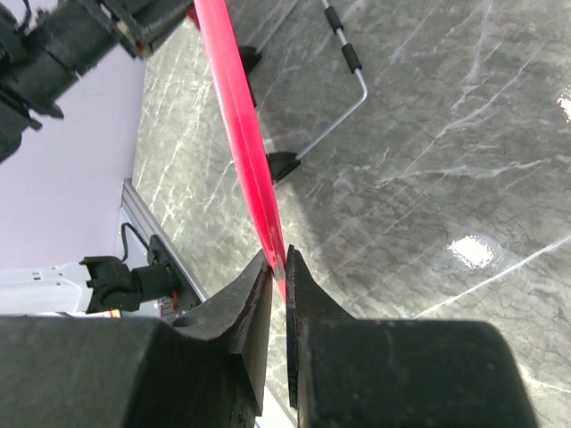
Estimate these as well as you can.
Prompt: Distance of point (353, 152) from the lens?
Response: 32.7 centimeters

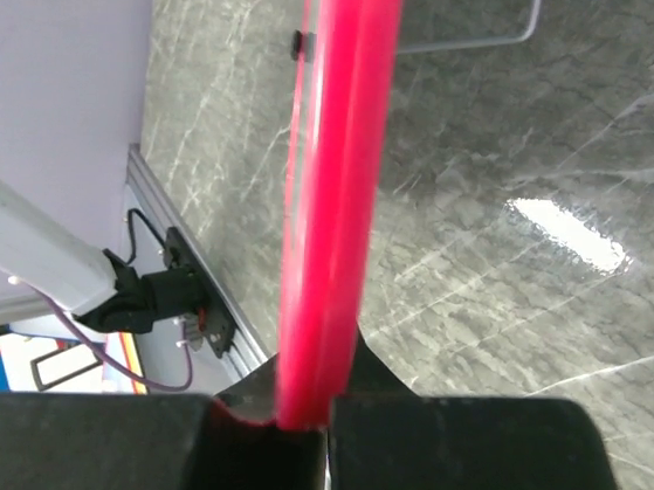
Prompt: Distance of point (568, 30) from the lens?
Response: 22.2 centimeters

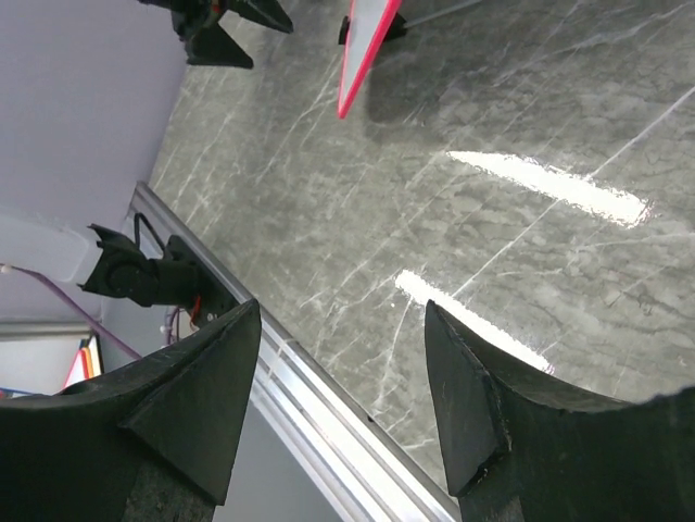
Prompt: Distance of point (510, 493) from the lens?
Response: 6.9 centimeters

